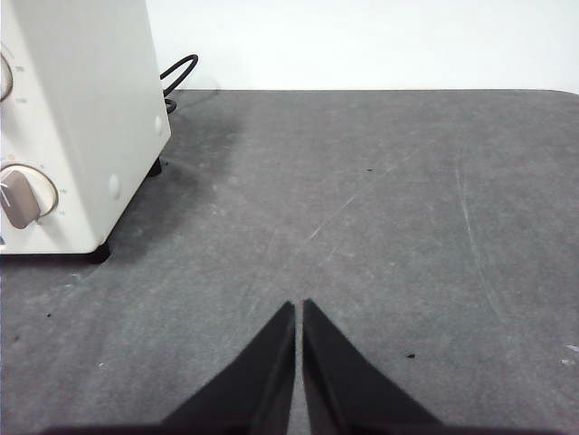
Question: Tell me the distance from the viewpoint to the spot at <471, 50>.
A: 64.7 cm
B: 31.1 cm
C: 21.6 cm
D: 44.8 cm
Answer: A

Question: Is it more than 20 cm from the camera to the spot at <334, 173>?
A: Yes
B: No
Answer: A

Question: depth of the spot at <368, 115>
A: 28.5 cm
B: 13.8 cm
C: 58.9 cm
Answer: C

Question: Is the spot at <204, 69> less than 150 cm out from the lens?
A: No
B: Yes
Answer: B

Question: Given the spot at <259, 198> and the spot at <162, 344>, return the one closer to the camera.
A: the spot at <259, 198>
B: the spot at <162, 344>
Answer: B

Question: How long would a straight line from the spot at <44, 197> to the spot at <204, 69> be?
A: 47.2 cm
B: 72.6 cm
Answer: A

